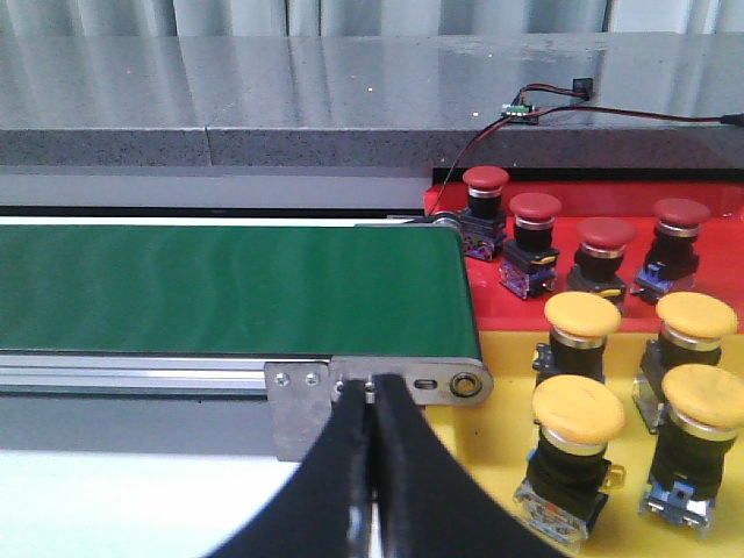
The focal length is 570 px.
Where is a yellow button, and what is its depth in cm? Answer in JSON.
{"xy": [574, 406], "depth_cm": 24.9}
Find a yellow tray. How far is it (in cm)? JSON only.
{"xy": [492, 436], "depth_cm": 33.3}
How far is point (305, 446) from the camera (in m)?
0.32
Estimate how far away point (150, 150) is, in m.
0.58
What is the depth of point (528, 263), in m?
0.43
